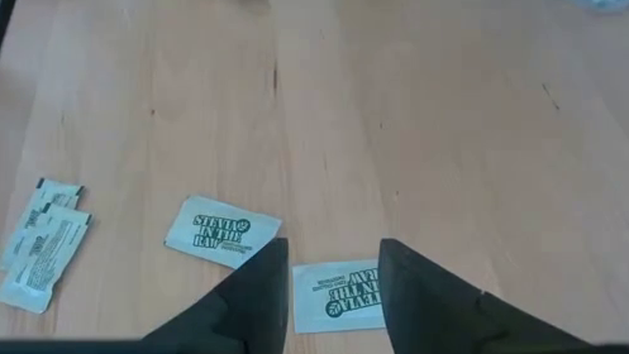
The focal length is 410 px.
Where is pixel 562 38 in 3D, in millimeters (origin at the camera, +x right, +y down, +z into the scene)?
(161, -90, 278)

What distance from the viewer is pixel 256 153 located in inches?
10.16

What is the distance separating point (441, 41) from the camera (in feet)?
0.947

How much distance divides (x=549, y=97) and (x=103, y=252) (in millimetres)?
283

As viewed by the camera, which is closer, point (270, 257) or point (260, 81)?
point (270, 257)

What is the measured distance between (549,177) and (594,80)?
7.8cm

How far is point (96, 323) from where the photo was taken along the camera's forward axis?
0.214m

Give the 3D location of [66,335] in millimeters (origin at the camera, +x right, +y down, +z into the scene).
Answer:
(-135, 86, 212)

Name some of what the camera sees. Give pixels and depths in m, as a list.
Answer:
- sachet (339, 293): 0.209 m

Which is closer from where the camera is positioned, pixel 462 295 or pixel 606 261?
pixel 462 295

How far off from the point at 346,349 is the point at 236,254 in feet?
0.253

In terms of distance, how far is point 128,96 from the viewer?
11.59 inches

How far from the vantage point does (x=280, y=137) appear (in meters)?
0.262

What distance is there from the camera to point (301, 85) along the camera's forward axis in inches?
11.11

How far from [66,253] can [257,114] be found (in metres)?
0.145

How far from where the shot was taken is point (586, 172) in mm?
230

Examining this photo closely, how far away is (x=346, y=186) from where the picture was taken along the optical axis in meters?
0.241

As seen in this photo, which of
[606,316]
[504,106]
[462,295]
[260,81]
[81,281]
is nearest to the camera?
[462,295]
